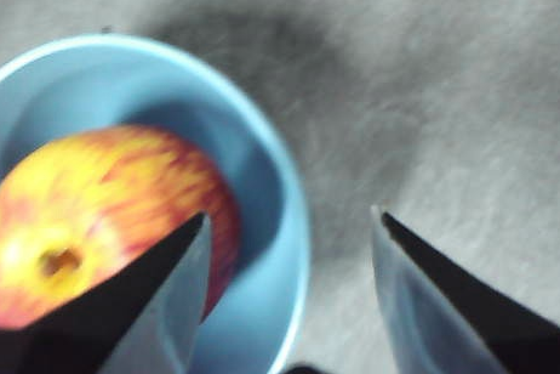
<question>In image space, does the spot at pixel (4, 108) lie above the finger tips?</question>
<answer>yes</answer>
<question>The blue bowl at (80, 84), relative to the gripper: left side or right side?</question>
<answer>left</answer>
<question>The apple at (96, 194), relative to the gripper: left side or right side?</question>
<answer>left</answer>
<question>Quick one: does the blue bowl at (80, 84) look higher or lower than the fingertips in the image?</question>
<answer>higher</answer>
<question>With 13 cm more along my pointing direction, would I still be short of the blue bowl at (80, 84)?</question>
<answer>no</answer>
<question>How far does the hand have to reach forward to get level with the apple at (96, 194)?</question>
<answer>approximately 1.2 cm</answer>
